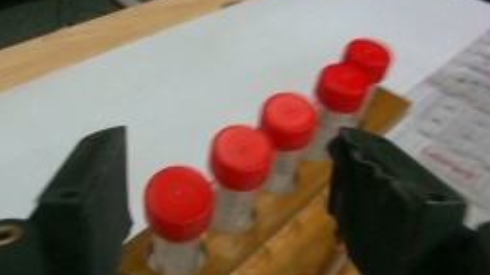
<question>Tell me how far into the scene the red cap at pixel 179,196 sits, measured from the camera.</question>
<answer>about 13.2 centimetres</answer>
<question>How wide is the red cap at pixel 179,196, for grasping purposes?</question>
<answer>about 2.0 centimetres</answer>
